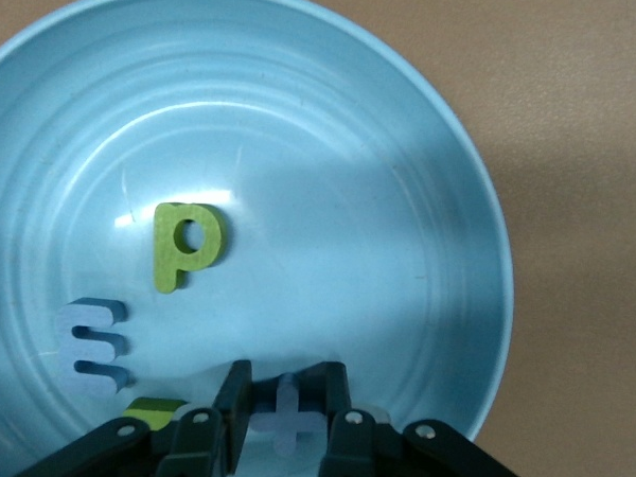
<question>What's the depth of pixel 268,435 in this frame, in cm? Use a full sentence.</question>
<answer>Pixel 268,435 is at a depth of 15.6 centimetres.</answer>
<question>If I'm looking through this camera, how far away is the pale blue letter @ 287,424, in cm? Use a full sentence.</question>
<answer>In camera coordinates, the pale blue letter @ 287,424 has a depth of 14.7 centimetres.</answer>
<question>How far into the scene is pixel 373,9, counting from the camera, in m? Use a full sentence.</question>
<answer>The camera sees pixel 373,9 at a depth of 0.145 metres.</answer>
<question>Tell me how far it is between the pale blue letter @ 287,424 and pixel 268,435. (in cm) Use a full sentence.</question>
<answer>As the crow flies, the pale blue letter @ 287,424 to pixel 268,435 is 1.5 centimetres.</answer>
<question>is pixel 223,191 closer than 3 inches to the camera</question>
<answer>no</answer>
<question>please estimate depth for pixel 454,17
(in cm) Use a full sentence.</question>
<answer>The distance from the camera to pixel 454,17 is 14.4 centimetres.</answer>
